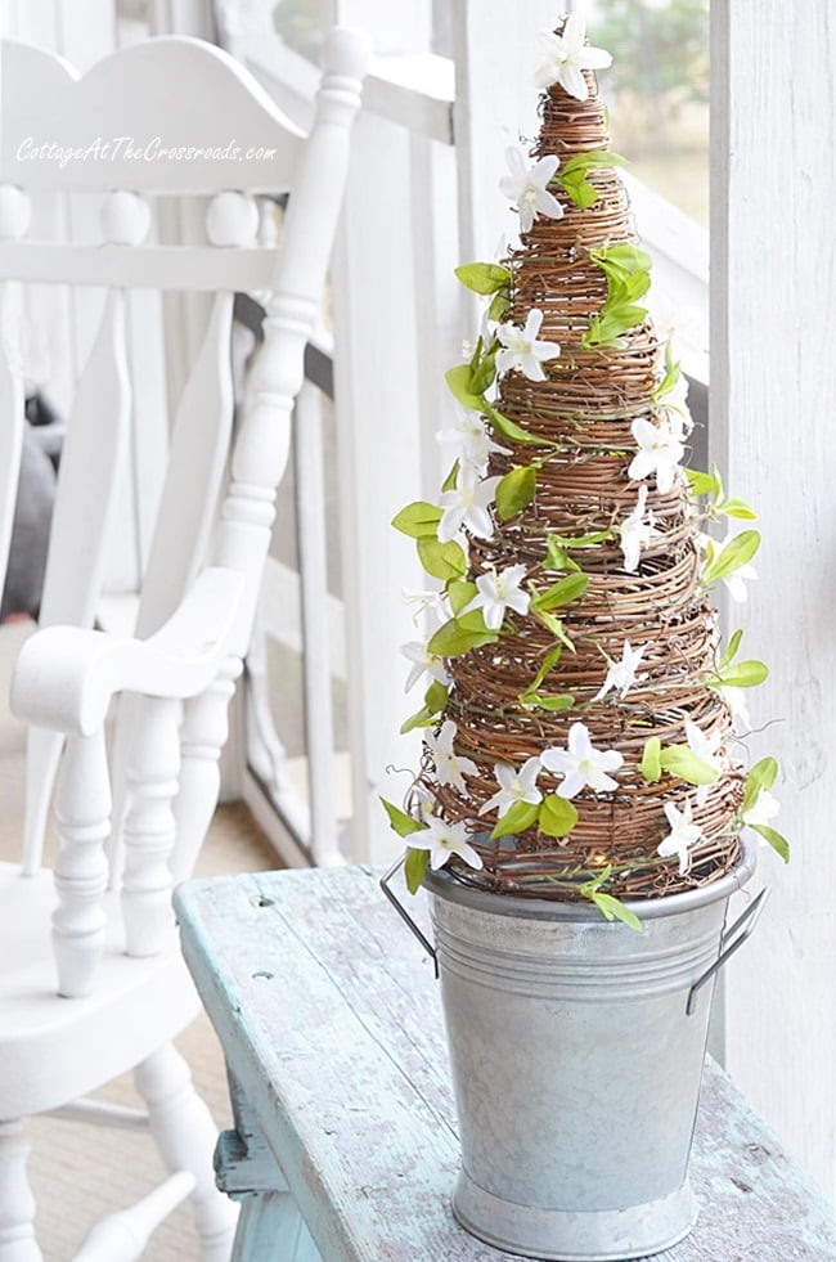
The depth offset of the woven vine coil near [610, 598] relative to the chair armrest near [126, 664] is -0.80 metres.
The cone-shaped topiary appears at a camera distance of 1.58 metres.
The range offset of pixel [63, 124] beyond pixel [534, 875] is 1.41 metres.
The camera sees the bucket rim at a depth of 1.57 metres.
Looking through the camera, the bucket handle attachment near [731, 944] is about 1.69 metres away.
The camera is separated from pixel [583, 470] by 1.59 metres.
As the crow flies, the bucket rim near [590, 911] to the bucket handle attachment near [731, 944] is 0.17 metres.
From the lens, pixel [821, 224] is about 2.06 metres away.
